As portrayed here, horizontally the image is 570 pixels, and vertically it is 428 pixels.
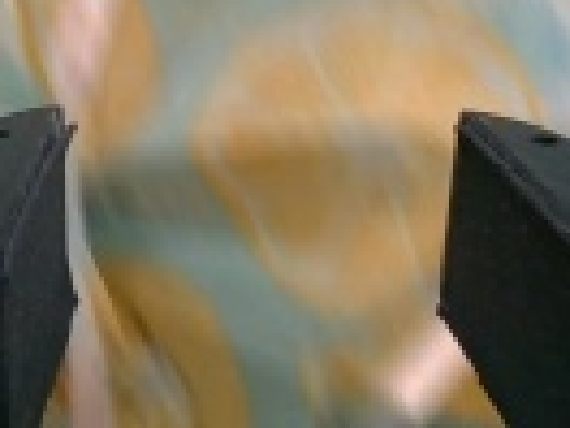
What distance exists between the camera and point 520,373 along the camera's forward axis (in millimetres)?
92

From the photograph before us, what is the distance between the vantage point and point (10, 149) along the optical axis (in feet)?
0.303

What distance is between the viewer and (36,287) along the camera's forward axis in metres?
0.084

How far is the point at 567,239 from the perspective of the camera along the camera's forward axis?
84mm

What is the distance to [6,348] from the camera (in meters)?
0.074

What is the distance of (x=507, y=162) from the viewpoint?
0.318 ft
